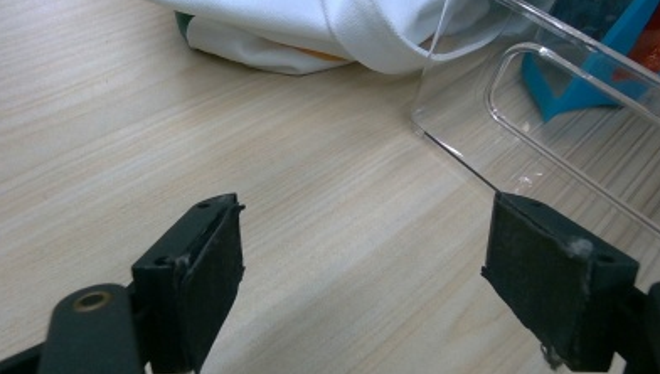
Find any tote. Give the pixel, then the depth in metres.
x=317, y=27, 0.171 metres
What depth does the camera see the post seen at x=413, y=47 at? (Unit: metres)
This image doesn't seem to have a post in it.
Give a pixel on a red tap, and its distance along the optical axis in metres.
No red tap in view, so I can't say.
